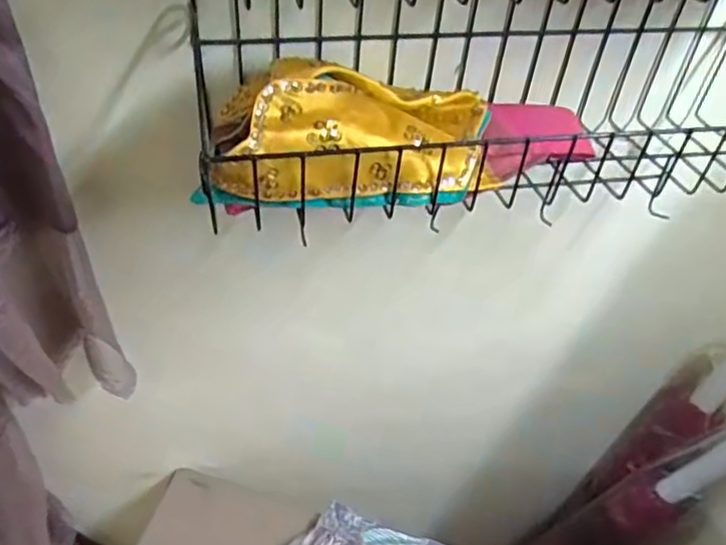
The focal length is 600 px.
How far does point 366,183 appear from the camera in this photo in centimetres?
35.0

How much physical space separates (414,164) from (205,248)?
0.741ft

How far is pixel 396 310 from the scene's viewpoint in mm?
643

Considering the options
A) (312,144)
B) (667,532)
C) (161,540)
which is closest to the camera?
(312,144)

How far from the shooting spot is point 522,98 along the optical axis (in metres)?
0.458

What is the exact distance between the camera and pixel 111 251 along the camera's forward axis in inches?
17.78

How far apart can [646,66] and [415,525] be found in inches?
25.65

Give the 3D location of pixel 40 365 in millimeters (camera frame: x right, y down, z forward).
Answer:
(-250, 72, 459)

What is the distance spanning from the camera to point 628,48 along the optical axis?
1.474ft

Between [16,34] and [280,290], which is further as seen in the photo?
[280,290]

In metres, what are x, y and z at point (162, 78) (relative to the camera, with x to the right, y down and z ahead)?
(-0.132, -0.128, 0.392)

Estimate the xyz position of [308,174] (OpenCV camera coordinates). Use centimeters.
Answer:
(-3.1, -5.5, 33.8)

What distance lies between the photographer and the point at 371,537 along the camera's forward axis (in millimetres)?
659

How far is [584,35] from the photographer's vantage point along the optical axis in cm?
43.5

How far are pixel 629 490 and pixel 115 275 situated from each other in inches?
29.47

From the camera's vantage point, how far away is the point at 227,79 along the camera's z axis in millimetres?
398

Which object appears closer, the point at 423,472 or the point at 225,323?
the point at 225,323

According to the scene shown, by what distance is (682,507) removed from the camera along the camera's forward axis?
0.794 meters

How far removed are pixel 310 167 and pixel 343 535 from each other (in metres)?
0.467

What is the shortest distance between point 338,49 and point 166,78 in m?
0.116

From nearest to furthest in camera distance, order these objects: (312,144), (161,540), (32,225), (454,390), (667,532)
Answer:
(312,144), (32,225), (161,540), (454,390), (667,532)

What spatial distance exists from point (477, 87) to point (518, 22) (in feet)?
0.165

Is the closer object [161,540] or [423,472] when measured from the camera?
[161,540]
